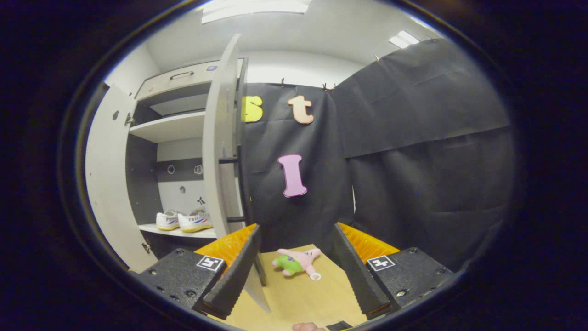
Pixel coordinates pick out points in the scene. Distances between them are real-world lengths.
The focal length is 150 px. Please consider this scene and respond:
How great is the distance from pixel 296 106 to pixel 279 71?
0.517 meters

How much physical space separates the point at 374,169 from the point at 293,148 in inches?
22.42

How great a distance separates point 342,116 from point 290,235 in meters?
1.102

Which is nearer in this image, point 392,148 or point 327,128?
point 392,148

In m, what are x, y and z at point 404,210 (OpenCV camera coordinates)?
(0.644, 0.279, 0.662)

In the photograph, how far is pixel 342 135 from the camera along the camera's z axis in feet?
3.578

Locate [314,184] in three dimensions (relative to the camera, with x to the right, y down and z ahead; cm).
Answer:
(13.8, 11.9, 101.6)

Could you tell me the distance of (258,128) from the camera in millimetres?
970

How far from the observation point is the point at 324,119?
1.109 meters

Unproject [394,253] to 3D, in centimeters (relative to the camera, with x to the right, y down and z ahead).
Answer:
(6.8, 6.5, 6.7)

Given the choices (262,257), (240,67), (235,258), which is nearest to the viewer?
(235,258)

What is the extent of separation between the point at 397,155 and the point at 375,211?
464 millimetres

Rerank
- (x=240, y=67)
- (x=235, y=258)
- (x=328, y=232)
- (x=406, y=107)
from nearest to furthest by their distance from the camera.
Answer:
(x=235, y=258)
(x=240, y=67)
(x=406, y=107)
(x=328, y=232)

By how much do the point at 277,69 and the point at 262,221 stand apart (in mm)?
1484

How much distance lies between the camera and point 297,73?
1.149 metres

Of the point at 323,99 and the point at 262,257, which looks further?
the point at 323,99

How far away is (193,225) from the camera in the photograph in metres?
0.365

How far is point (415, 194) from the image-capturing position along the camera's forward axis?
59.7 centimetres

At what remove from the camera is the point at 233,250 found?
91 millimetres

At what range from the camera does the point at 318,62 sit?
1276 mm

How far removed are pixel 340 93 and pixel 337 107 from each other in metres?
0.153

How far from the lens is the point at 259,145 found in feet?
3.139

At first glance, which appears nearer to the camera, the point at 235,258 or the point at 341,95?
the point at 235,258
